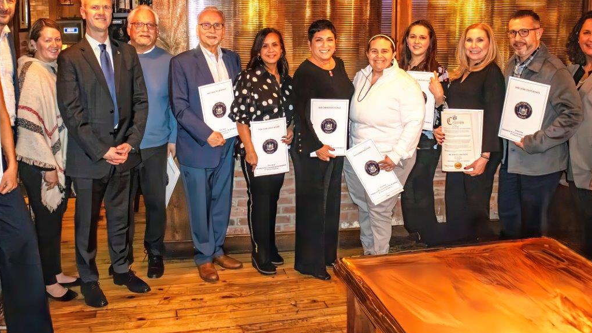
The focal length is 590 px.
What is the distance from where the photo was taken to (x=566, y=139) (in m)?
3.66

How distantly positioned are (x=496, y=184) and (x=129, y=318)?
3.09 m

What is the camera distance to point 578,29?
3.82 m

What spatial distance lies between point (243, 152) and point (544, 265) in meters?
2.30

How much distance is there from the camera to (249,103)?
3836 mm

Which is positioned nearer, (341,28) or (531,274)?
(531,274)

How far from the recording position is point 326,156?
3.91 m

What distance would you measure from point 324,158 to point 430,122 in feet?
2.46

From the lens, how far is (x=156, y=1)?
4258 mm

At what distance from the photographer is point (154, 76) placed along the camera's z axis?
393 centimetres

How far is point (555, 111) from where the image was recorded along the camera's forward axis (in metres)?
3.69

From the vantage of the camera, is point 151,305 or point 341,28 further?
point 341,28

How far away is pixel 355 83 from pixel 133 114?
1.48 metres

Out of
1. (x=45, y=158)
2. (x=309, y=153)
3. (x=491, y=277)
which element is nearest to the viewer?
(x=491, y=277)

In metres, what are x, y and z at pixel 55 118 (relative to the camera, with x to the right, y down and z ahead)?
(-1.42, -0.29, 3.40)

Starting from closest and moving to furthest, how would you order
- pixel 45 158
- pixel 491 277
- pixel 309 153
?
pixel 491 277 → pixel 45 158 → pixel 309 153

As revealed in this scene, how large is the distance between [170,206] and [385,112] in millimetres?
1847

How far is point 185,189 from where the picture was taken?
4127 millimetres

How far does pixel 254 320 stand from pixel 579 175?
2245 mm

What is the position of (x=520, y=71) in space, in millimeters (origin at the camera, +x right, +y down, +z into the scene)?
(1434, -611, 3830)

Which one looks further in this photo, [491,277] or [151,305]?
[151,305]

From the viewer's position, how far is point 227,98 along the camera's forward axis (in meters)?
3.93

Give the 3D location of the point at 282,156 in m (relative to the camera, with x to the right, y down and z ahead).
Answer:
(-0.09, -0.07, 4.00)
